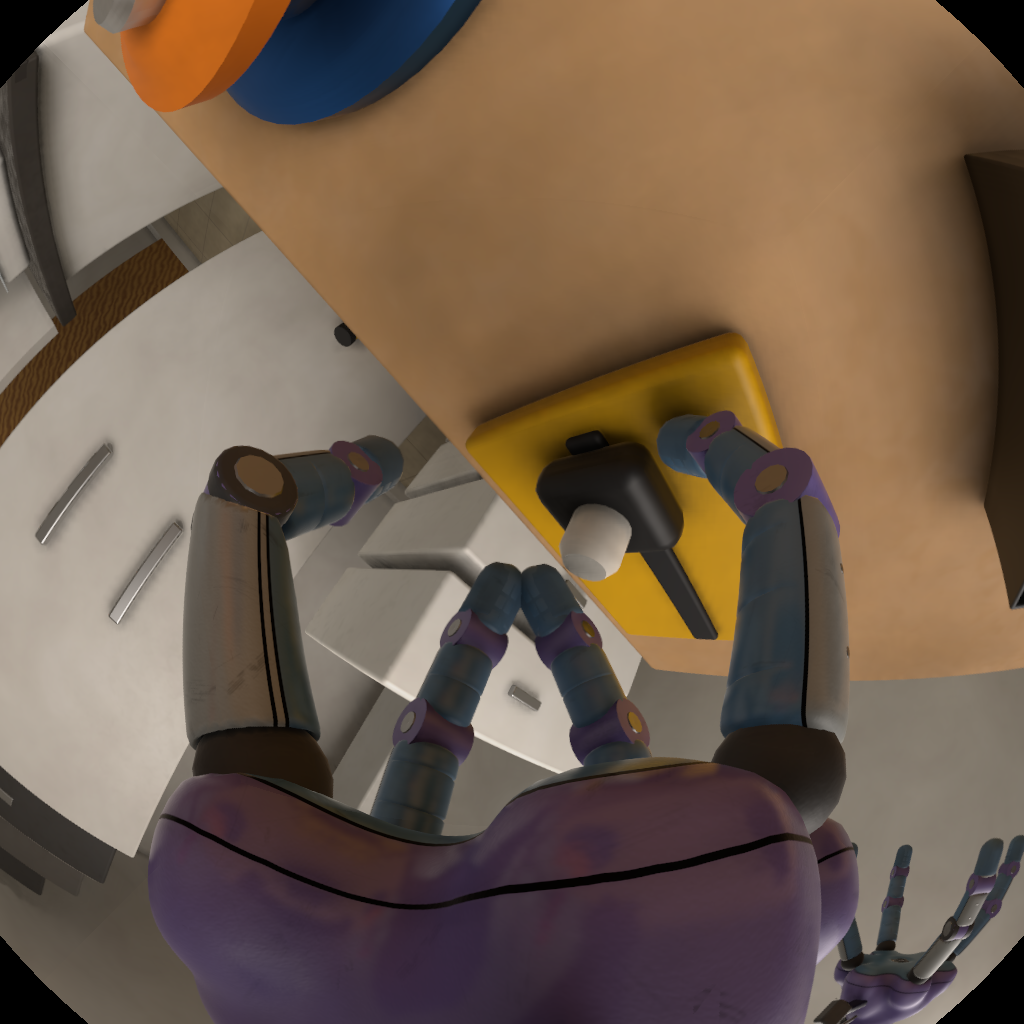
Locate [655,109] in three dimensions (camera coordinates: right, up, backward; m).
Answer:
(0.046, 0.128, -0.075)

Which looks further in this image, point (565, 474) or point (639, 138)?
point (565, 474)

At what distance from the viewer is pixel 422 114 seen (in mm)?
100

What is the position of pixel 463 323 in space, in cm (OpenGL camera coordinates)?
(-2.4, 9.4, -18.3)

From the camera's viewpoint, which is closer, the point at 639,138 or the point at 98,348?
the point at 639,138

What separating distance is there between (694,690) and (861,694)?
61.8cm

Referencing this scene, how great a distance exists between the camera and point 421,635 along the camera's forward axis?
1.964ft

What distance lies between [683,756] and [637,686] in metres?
0.366

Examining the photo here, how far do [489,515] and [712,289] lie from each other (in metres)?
0.620

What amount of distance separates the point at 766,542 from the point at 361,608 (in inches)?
32.19

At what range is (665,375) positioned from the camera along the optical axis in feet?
0.447

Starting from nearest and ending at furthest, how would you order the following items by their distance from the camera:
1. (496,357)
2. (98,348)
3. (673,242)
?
1. (673,242)
2. (496,357)
3. (98,348)

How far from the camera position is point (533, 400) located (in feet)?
0.671

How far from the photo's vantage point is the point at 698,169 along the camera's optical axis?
0.086m

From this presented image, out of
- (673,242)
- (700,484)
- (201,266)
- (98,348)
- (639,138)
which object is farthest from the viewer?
(201,266)

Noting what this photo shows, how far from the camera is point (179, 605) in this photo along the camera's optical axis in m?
0.770

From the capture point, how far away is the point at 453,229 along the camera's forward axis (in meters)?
0.143

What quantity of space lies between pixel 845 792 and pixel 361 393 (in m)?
1.957

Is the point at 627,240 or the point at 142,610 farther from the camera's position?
the point at 142,610

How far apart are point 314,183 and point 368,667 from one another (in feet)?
2.086

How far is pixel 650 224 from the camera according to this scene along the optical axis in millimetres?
110

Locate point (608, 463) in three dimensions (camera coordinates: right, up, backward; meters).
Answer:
(0.039, 0.020, -0.158)

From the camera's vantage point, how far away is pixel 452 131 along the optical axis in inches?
4.12
